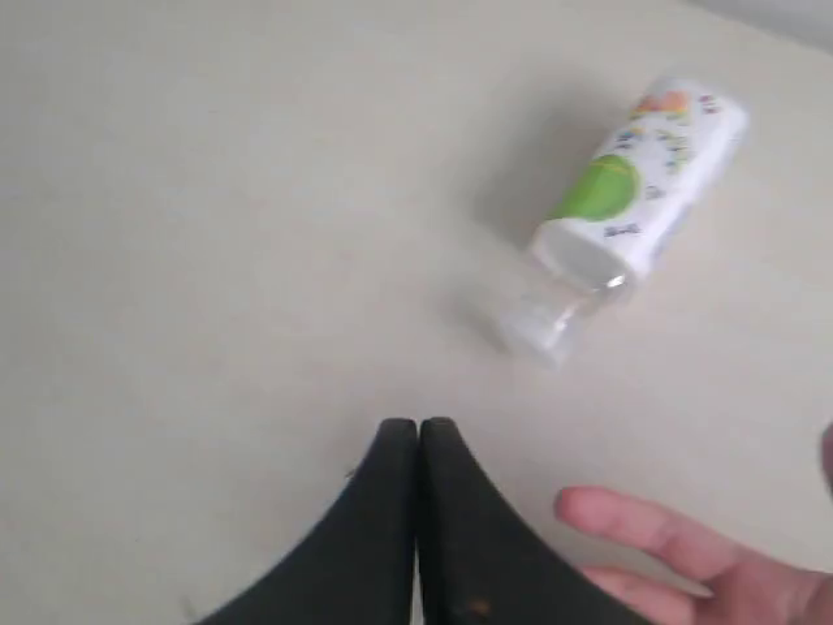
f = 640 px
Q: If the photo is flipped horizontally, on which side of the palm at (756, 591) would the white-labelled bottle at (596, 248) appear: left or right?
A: Right
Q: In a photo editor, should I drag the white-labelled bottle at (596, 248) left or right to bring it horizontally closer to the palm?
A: Right
